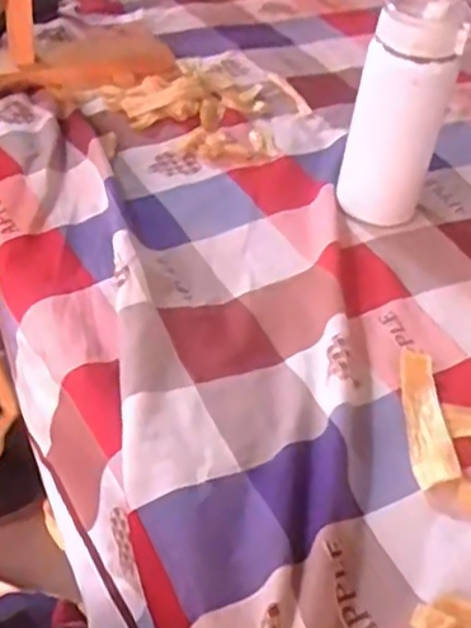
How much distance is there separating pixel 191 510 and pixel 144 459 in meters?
0.041

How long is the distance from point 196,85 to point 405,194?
26.8cm

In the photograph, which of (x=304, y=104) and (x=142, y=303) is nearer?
(x=142, y=303)

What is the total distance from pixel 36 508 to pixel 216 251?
39.9cm

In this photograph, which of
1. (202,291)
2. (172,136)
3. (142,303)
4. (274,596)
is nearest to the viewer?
(274,596)

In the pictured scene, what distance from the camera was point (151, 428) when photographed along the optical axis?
1.685 feet

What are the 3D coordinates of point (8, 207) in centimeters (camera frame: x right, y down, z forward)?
(-19.7, -9.2, 68.6)

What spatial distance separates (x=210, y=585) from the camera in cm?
45.8

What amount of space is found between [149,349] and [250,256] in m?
0.156

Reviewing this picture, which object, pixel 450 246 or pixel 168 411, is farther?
pixel 450 246

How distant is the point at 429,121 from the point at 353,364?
0.212m

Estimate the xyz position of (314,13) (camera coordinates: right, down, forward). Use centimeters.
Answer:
(10.0, -38.3, 101.9)

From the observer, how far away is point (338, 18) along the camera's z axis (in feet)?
3.341

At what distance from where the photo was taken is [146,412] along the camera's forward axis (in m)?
0.521

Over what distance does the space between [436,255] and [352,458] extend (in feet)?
0.785

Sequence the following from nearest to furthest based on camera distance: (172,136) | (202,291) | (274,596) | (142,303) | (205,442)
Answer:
1. (274,596)
2. (205,442)
3. (142,303)
4. (202,291)
5. (172,136)

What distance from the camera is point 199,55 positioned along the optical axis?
0.936m

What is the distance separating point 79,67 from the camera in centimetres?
88.6

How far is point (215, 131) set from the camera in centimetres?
78.4

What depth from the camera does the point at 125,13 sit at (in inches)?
38.92

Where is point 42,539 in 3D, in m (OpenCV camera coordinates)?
(-0.209, 0.244, 0.879)

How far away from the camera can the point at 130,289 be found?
58.9 centimetres

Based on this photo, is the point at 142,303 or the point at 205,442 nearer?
the point at 205,442
